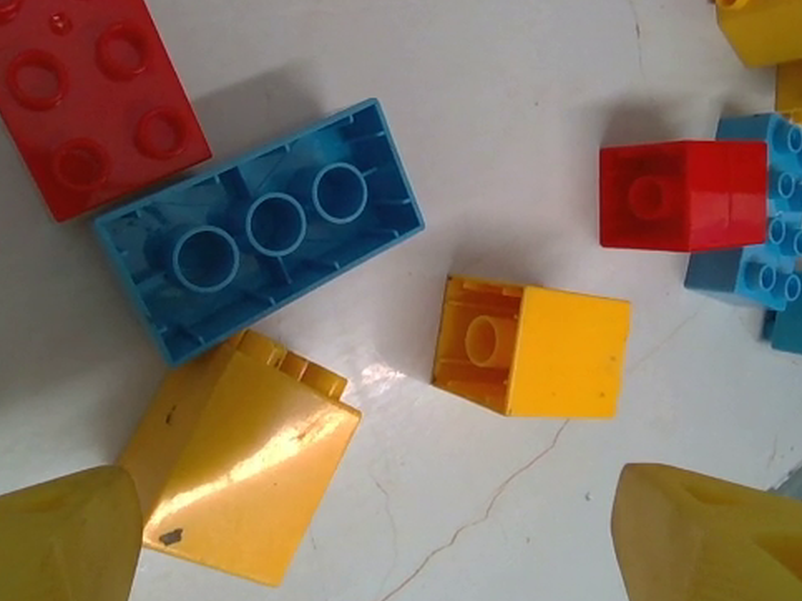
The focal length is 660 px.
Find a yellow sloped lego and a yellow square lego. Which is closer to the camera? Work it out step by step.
Yellow sloped lego: at (241, 455), depth ≈ 12.3 cm
Yellow square lego: at (532, 346), depth ≈ 15.6 cm
Depths: 12.3 < 15.6
Closer to the camera: yellow sloped lego
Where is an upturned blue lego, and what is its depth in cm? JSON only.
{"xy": [263, 224], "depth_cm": 13.6}
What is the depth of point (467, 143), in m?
0.182
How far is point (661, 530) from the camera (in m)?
0.080
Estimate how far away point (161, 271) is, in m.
0.127
